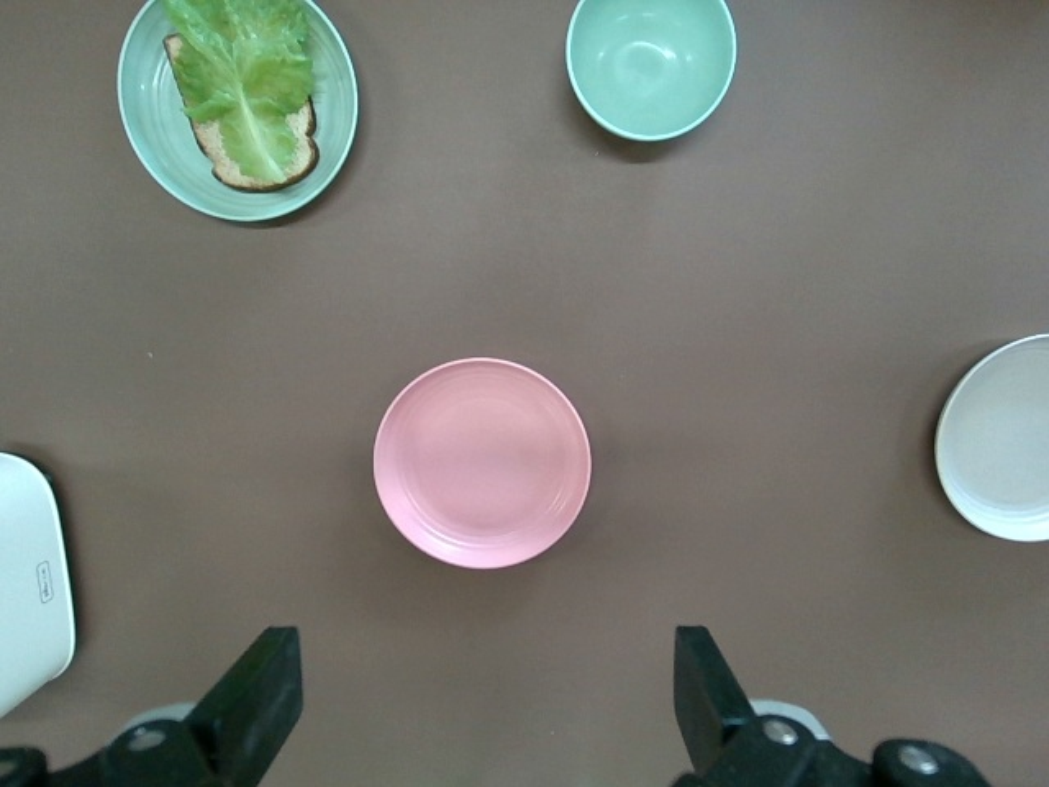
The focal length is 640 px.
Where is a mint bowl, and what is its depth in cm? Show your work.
Location: (649, 61)
Edge pixels: (567, 70), (733, 70)
Size in the image = 733 - 567 = 166 px
True size: about 13.1 cm
Depth = focal length * true size / size in the image = 640 * 13.1 / 166 = 50.5 cm
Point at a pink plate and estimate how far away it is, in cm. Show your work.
Location: (482, 450)
Edge pixels: (407, 387), (557, 538)
Size in the image = sqrt((557 - 407)^2 + (538 - 387)^2) = 213 px
True size: about 19.8 cm
Depth = focal length * true size / size in the image = 640 * 19.8 / 213 = 59.5 cm
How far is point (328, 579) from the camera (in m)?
0.626
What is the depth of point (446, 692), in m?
0.646
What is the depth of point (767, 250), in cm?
57.1
